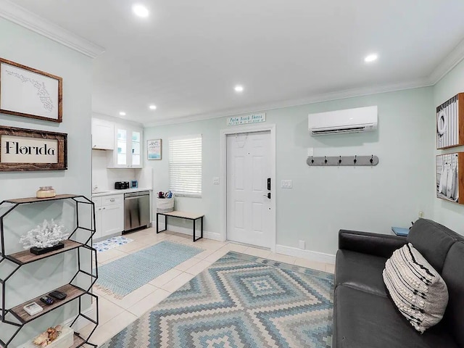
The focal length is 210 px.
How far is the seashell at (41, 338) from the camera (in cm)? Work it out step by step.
Edge pixels: (33, 340), (48, 340)
Real span ~ 10.5 cm
Apparent span = 48 - 33 = 15 px
Depth = focal length * real span / apparent span = 210 * 10.5 / 15 = 147.0 cm
